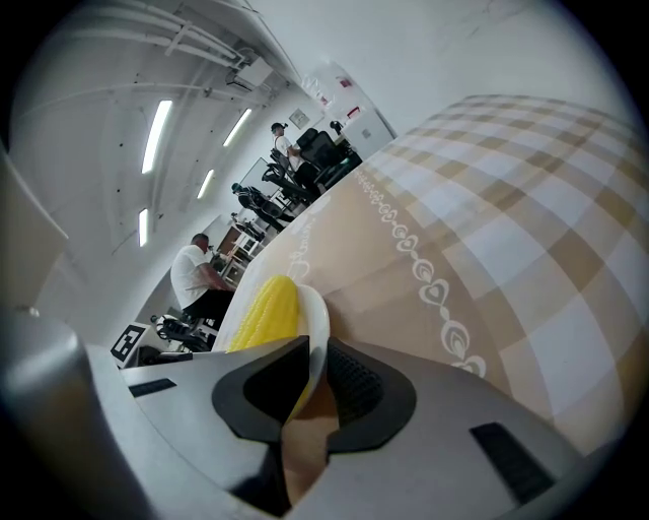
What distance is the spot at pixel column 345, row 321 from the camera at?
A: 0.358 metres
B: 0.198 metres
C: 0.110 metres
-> C: 0.110 metres
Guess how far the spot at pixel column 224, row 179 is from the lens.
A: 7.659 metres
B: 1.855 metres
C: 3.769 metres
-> C: 3.769 metres
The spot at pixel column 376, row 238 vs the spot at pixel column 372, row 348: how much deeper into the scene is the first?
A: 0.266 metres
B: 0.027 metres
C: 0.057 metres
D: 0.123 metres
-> C: 0.057 metres
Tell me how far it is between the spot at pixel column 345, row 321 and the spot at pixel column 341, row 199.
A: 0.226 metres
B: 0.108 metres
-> A: 0.226 metres
